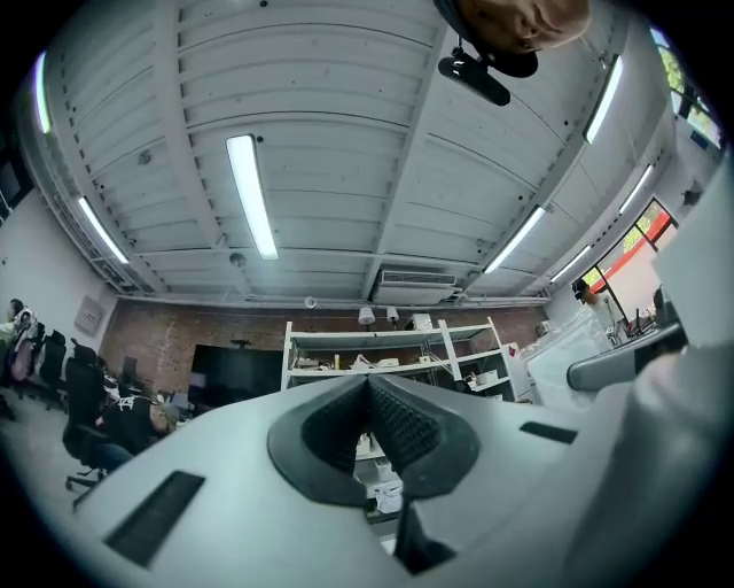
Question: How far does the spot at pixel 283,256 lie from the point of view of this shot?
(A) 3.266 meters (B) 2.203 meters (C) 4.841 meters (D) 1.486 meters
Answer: (B)

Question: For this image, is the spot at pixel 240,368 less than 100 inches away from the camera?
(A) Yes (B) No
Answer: (A)

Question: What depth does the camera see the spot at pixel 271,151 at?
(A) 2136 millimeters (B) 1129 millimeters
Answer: (B)

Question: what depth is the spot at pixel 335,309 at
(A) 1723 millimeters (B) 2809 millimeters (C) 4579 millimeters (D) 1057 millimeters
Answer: (B)

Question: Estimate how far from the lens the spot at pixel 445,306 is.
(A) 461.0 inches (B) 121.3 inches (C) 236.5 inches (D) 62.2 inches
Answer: (B)

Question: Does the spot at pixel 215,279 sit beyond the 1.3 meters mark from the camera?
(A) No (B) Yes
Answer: (B)

